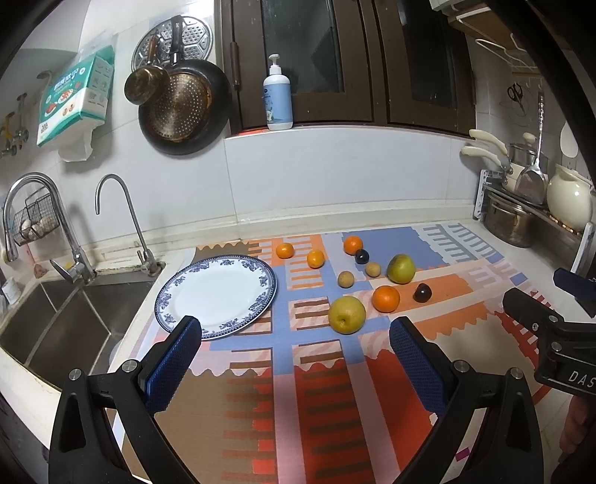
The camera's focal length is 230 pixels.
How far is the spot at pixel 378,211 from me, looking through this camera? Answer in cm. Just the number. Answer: 54
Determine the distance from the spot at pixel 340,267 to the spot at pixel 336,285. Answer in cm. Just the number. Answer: 5
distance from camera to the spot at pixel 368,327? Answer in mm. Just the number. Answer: 285
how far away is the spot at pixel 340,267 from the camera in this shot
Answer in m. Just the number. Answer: 0.41
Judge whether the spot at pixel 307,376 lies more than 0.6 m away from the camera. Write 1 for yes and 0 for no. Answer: 0
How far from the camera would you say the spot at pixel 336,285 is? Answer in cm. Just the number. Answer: 37
